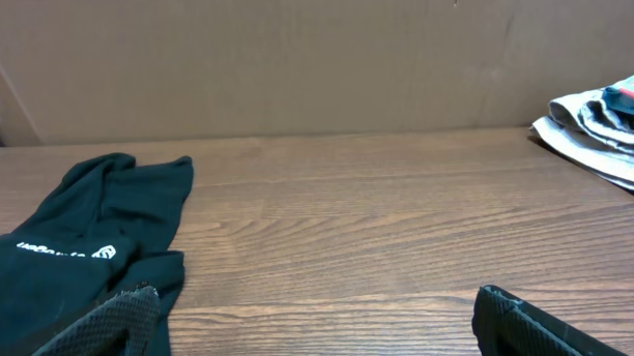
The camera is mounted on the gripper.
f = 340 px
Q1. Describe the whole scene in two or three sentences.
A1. A brown wood-grain surface stretches across the view, with a plain beige-brown panel behind it. A dark teal piece of fabric with white markings lies crumpled on the left, and a bundle of white and dark blue fabric sits at the far right. Two dark, ridged gripper fingers show at the bottom corners, with the middle of the surface left clear.

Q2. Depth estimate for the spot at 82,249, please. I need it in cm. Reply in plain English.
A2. Estimated at 29.4 centimetres.

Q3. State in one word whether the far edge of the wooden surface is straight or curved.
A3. Straight

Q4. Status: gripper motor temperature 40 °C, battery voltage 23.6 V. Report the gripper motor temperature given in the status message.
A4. 40 °C

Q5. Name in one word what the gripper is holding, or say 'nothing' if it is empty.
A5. Nothing

